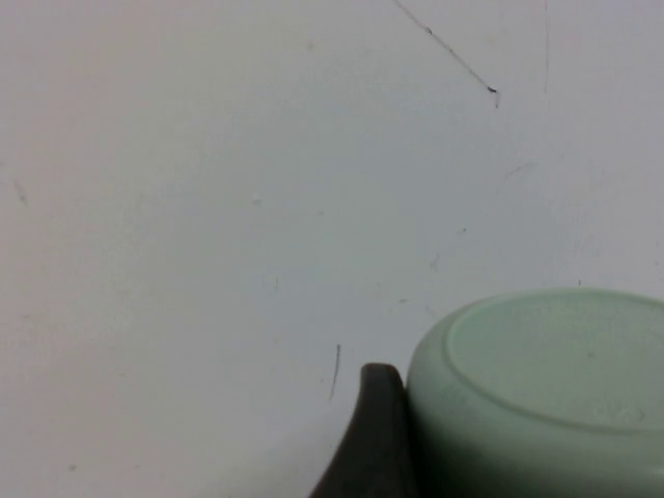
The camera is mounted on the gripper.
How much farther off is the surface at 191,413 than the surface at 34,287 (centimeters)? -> roughly 4.7 cm
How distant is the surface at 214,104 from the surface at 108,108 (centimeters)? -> roughly 3.9 cm
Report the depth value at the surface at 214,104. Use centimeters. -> roughly 24.7 cm
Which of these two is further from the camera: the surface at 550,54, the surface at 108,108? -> the surface at 550,54
